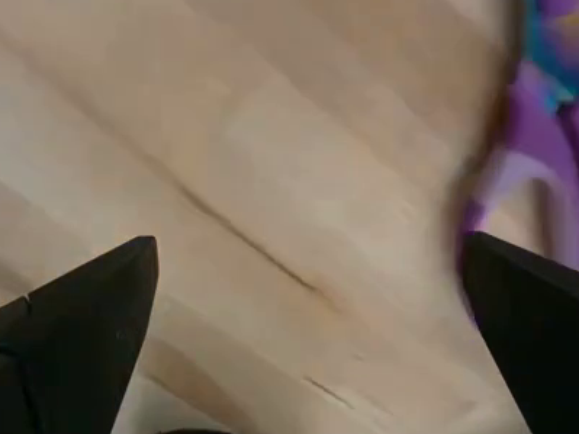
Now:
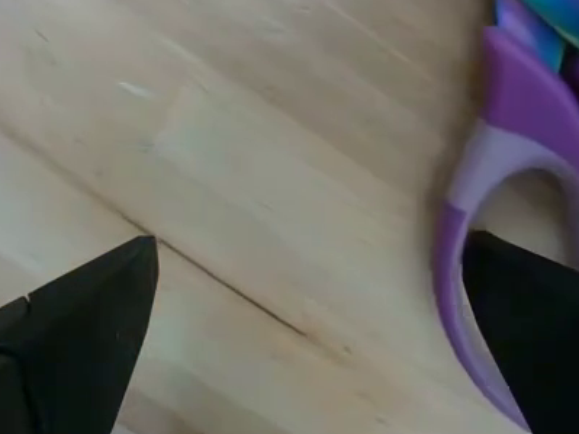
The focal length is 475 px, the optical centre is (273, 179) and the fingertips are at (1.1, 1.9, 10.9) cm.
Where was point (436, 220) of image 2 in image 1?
[456, 213]
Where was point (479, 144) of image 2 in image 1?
[498, 161]
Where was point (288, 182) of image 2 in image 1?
[326, 170]
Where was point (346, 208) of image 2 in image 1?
[371, 195]
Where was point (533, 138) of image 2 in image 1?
[537, 159]
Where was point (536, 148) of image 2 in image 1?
[539, 166]
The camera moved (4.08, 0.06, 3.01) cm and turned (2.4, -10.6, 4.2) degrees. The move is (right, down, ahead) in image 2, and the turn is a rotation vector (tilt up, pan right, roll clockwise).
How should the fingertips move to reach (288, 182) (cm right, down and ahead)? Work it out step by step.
In image 1: (326, 170)
Lens distortion: small
Without the rotation = (326, 170) rotated by (-2.4, 10.6, -4.2) degrees = (418, 183)
Disparity in x = 418 - 288 = 130 px
Pixels from centre = 418 - 273 = 145 px
Depth = (focal length × move right - pixels from centre × move ahead) / disparity = (475 × 4.08 - 145 × 3.01) / 130 = (1938 - 436.45) / 130 = 1501.55 / 130 = 11.6 cm
Right of the camera = (x - centre x) × depth / focal length = (288 - 273) × 11.6 / 475 = 0.4 cm
Down from the camera = (y - centre y) × depth / focal length = (182 - 179) × 11.6 / 475 = 0.1 cm
From the fingertips = (right, down, depth) - fingertips = (0.4, 0.1, 11.6) - (1.1, 1.9, 10.9) = (-0.7, -1.8, 0.7) cm
Would the fingertips close on that exact spot? maybe
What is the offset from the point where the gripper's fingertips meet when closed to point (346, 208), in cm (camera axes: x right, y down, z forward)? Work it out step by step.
In image 1: (371, 195)
Lens distortion: small
Without the rotation = (371, 195) rotated by (-2.4, 10.6, -4.2) degrees = (469, 205)
Disparity in x = 469 - 346 = 123 px
Pixels from centre = 469 - 273 = 196 px
Depth = (focal length × move right - pixels from centre × move ahead) / disparity = (475 × 4.08 - 196 × 3.01) / 123 = (1938 - 589.96) / 123 = 1348.04 / 123 = 11.0 cm
Right of the camera = (x - centre x) × depth / focal length = (346 - 273) × 11.0 / 475 = 1.7 cm
Down from the camera = (y - centre y) × depth / focal length = (208 - 179) × 11.0 / 475 = 0.7 cm
From the fingertips = (right, down, depth) - fingertips = (1.7, 0.7, 11.0) - (1.1, 1.9, 10.9) = (0.6, -1.2, 0.1) cm
Would the fingertips close on that exact spot? maybe
